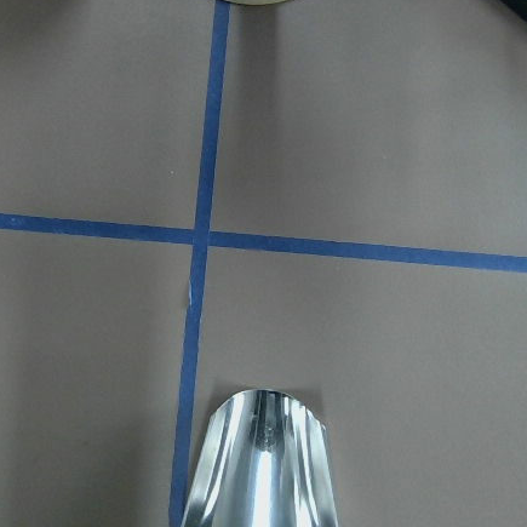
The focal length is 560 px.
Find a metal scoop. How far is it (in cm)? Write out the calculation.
Position in the image: (263, 475)
Edge pixels: (200, 458), (328, 458)
Span in the image = 328 − 200 = 128 px
True span ≈ 7.9 cm
Depth = focal length × true span ÷ span in the image = 560 × 7.9 ÷ 128 = 34.6 cm
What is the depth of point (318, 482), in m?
0.339
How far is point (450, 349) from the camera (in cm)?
36.0
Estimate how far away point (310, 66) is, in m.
0.368
